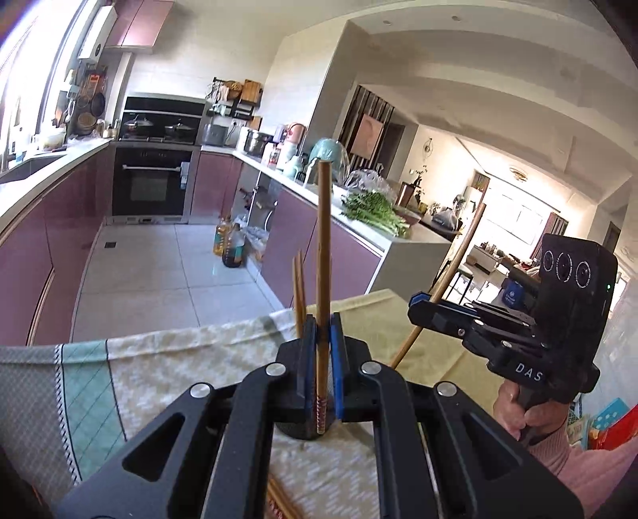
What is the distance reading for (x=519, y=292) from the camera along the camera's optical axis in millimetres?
2766

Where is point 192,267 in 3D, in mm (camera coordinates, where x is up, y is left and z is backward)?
(-70, 953, -1646)

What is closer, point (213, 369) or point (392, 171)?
point (213, 369)

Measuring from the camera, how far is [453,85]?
1.77 meters

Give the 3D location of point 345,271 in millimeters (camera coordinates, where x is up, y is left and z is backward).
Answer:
(-55, -100, -1007)

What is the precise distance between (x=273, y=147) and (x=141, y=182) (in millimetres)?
1231

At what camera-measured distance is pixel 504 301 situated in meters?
2.99

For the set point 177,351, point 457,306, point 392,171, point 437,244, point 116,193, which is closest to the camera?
point 457,306

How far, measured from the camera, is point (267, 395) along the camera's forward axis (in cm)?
6.7

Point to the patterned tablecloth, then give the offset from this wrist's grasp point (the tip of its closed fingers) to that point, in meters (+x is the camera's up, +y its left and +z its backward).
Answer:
(160, 379), offset (-0.123, 0.210, -0.109)

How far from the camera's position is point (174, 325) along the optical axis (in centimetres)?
114.4

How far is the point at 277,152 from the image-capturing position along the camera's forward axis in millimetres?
1797

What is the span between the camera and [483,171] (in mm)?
5792

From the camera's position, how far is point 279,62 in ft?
6.73

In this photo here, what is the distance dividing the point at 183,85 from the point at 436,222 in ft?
9.90

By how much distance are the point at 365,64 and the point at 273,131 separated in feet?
5.58

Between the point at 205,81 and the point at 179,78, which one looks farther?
the point at 205,81

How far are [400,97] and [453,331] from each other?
4303 millimetres
